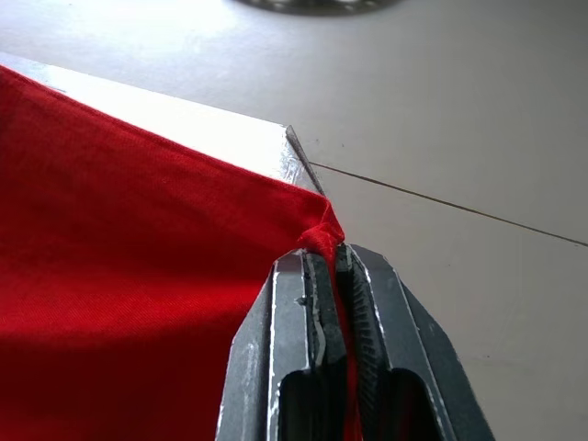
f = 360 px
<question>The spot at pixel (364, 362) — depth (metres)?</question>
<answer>about 0.067 m</answer>
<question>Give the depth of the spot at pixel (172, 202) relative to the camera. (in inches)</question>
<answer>about 5.1 in</answer>
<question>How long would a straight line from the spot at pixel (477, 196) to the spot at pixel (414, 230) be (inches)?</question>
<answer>about 1.8 in</answer>
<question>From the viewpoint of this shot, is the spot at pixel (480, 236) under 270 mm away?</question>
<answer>yep</answer>
